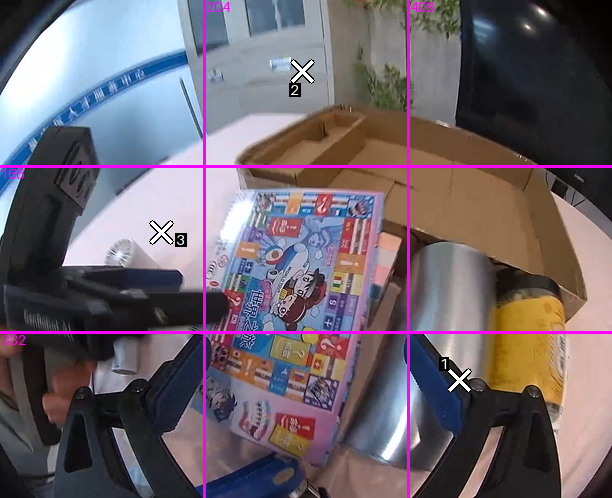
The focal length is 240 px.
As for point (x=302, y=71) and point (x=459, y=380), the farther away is point (x=302, y=71).
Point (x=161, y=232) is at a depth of 30.6 centimetres.
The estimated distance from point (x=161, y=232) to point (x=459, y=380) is 37.6 centimetres.
